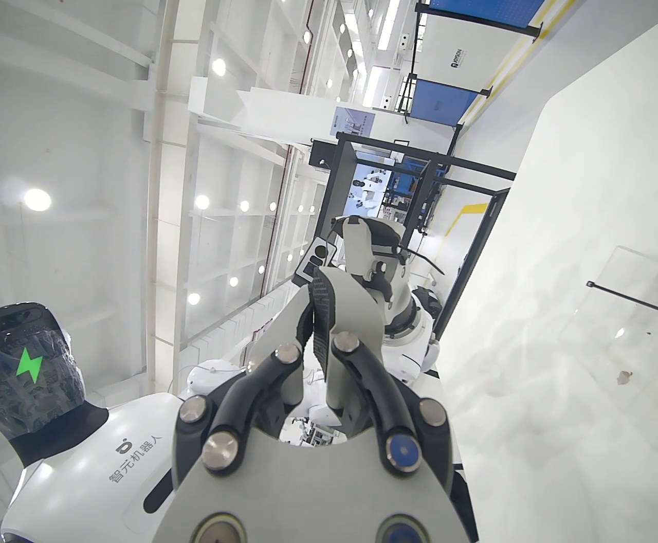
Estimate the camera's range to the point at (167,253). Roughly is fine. 2.96 m.
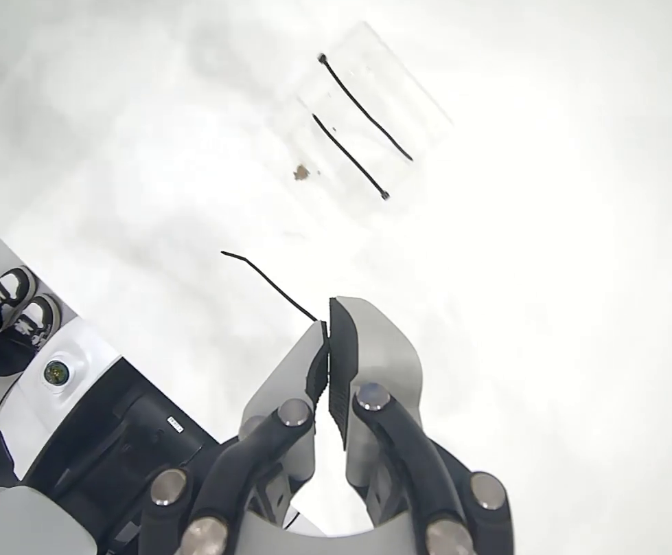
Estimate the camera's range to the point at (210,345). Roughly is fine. 0.31 m.
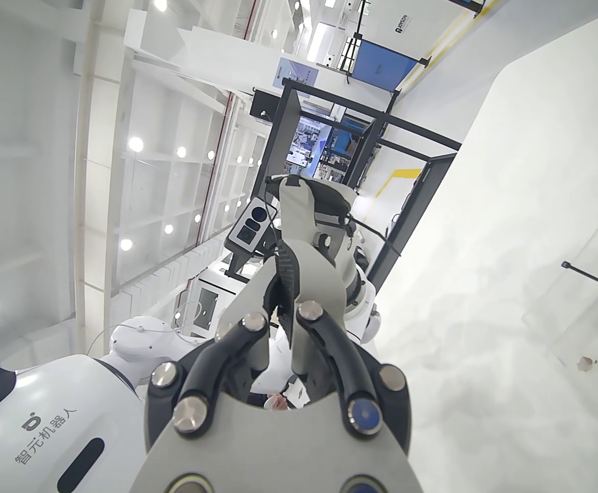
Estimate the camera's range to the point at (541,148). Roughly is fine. 0.28 m.
